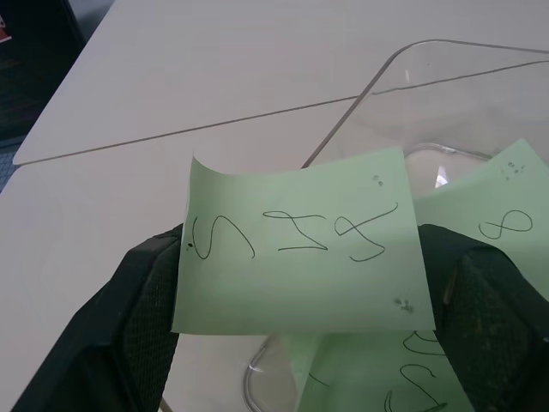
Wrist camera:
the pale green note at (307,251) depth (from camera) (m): 0.087
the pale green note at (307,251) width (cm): 5.8
